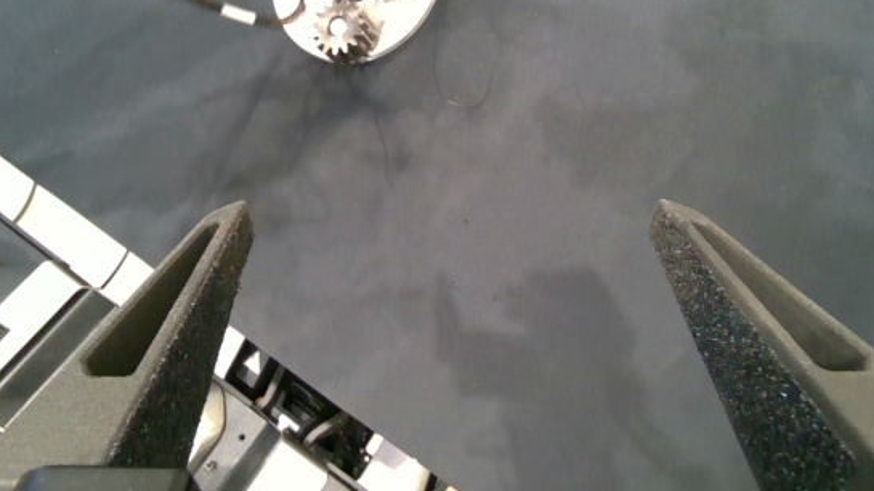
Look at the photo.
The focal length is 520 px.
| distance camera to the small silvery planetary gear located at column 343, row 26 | 384mm |
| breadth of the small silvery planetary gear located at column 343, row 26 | 49mm |
